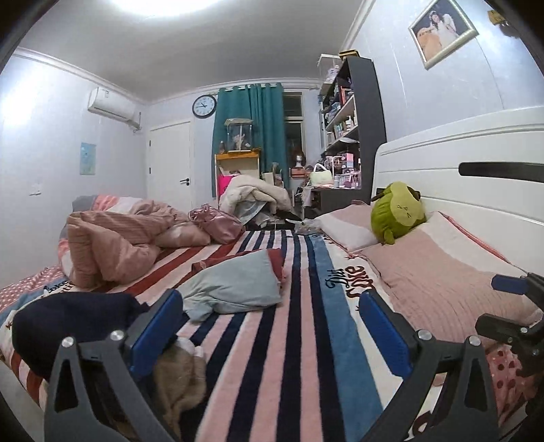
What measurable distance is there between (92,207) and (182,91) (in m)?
3.00

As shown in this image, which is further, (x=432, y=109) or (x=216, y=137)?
(x=216, y=137)

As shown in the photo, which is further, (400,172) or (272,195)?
(272,195)

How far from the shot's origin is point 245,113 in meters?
2.88

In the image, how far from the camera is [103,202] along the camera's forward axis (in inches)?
36.57

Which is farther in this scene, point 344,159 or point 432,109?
point 344,159

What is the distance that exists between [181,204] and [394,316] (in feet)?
11.69

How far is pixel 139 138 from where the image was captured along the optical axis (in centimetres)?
291.1

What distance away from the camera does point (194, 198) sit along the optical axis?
3234mm

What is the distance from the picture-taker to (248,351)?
348mm

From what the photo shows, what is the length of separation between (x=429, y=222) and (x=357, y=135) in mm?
1187

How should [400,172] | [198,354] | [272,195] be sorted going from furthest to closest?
[272,195] → [400,172] → [198,354]

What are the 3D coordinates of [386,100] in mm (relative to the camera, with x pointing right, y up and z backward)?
(923, 983, -1296)

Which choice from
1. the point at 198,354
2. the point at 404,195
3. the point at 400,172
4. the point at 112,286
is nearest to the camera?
the point at 198,354

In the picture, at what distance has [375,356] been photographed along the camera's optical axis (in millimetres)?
299

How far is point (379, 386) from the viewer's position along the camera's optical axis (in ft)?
0.73

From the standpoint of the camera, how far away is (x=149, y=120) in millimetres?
3019

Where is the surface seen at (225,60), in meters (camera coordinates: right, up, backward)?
(-0.657, 2.281, -2.274)

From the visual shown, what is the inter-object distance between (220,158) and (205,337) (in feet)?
9.25

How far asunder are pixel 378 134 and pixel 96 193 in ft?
10.71

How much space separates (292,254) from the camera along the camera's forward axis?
93.5 cm

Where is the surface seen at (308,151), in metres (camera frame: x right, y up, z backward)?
(0.551, 1.070, -3.061)

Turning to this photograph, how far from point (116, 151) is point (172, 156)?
1000 mm
